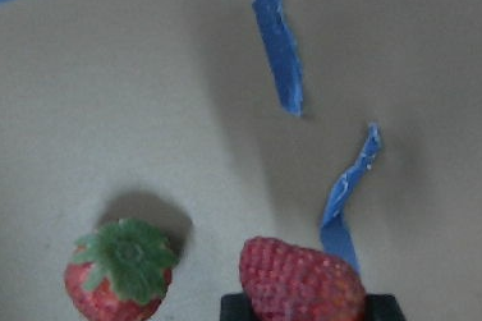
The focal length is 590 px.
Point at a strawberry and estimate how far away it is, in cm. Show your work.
Pixel: (118, 270)
Endpoints: (75, 251), (164, 296)
Apparent size = √((164 − 75)² + (296 − 251)²) = 100 px
Physical size ≈ 2.8 cm
Distance = focal length × physical size ÷ apparent size = 590 × 2.8 ÷ 100 = 16.5 cm
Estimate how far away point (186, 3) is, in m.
0.18
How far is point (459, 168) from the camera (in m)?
0.19
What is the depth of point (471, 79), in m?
0.18
